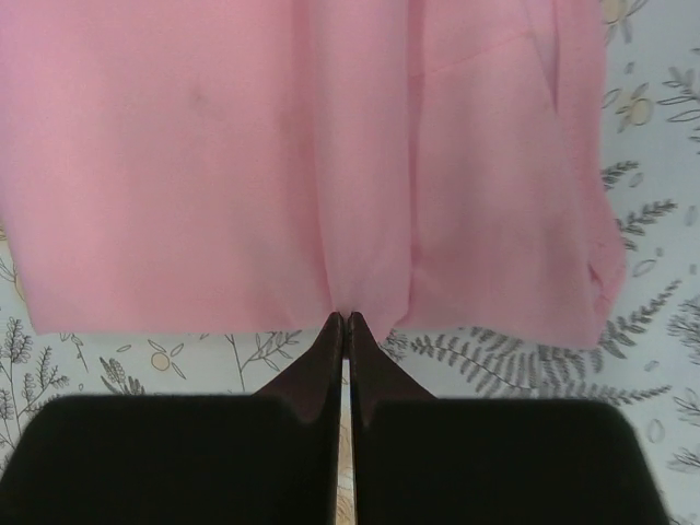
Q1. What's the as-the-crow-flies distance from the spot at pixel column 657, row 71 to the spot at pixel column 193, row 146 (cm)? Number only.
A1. 15.8

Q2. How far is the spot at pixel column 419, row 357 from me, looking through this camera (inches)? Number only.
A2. 7.0

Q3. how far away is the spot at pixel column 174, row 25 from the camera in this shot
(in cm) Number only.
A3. 14.3

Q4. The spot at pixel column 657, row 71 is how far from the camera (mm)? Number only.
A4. 136

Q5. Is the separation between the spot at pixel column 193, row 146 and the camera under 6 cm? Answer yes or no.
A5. No.

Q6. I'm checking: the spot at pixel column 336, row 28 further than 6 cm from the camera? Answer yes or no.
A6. Yes.

